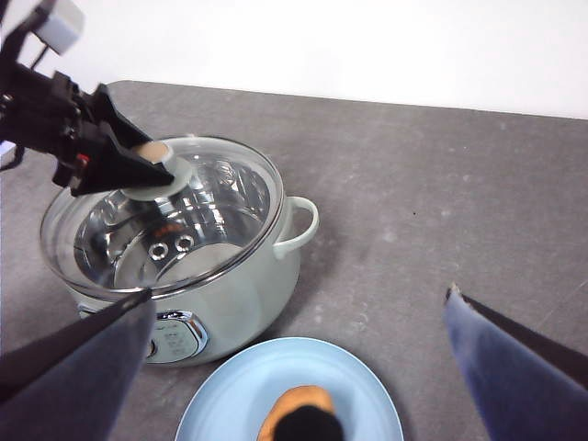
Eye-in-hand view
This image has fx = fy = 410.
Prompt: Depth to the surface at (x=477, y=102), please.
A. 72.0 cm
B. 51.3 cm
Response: A

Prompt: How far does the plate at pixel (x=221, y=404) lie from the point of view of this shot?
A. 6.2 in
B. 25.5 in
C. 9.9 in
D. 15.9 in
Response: D

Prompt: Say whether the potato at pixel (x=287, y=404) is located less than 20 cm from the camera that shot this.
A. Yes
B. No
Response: B

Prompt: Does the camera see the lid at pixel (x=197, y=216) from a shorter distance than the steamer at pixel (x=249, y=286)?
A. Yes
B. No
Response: B

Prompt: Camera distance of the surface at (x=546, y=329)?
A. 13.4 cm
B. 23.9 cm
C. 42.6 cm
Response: C

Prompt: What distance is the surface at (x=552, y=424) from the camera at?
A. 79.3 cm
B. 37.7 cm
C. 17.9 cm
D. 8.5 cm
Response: D

